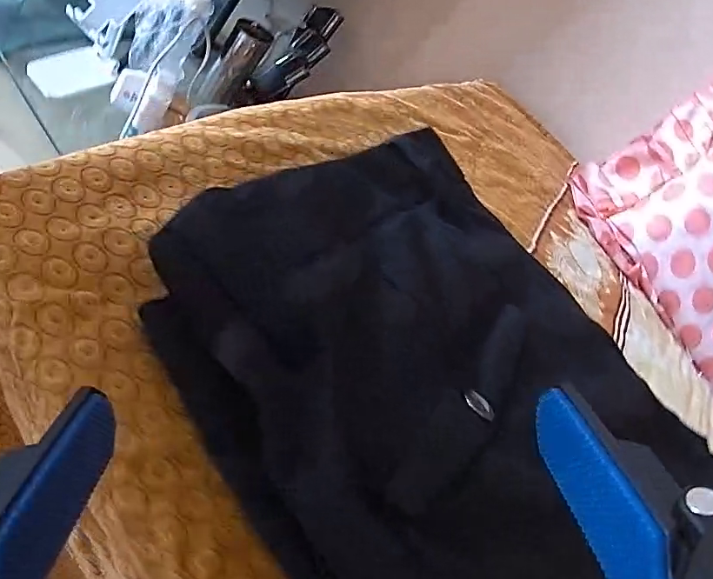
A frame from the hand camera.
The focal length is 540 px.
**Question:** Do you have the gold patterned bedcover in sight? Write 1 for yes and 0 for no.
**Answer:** 1

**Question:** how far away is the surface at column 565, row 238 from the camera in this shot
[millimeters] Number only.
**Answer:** 404

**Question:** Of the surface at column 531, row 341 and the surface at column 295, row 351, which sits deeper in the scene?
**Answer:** surface at column 531, row 341

